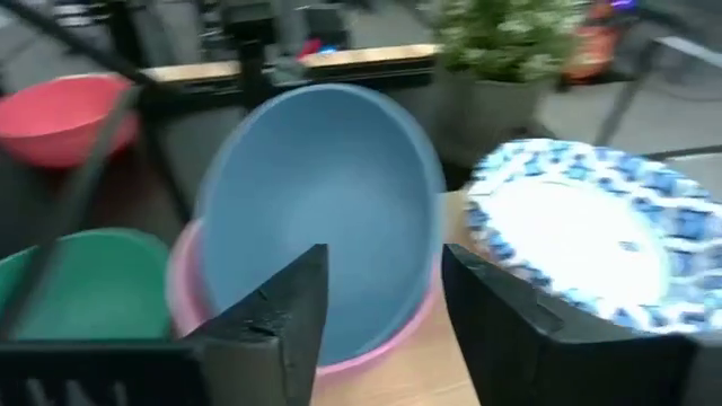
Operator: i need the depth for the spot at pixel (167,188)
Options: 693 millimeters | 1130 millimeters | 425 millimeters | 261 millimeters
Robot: 425 millimeters
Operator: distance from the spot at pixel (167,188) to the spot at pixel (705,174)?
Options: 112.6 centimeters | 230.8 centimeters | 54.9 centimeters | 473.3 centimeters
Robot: 230.8 centimeters
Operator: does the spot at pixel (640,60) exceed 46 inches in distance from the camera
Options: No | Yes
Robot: Yes
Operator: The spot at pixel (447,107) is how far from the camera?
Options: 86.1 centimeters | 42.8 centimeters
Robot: 42.8 centimeters
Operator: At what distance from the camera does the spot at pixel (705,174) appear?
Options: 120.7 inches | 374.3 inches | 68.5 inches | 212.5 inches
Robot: 68.5 inches
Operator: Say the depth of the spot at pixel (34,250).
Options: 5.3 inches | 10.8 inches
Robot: 10.8 inches
